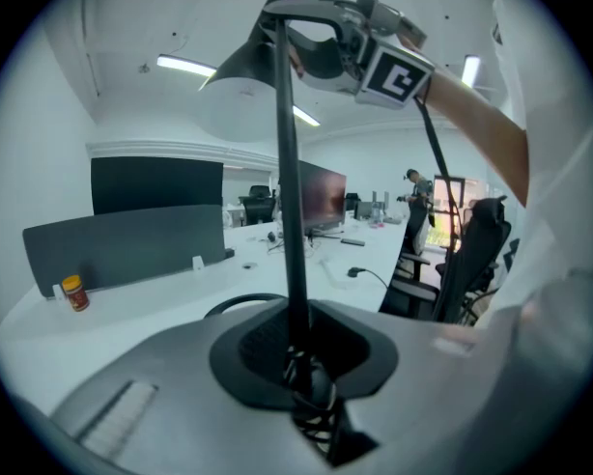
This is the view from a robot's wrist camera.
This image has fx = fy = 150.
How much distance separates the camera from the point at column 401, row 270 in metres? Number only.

1.98

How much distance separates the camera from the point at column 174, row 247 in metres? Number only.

0.46

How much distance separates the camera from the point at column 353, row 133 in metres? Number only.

3.45

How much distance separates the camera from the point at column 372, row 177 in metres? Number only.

3.43

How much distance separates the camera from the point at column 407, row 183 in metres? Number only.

2.93

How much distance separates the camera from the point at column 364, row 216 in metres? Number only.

2.04

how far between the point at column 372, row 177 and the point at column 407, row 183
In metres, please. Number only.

0.91

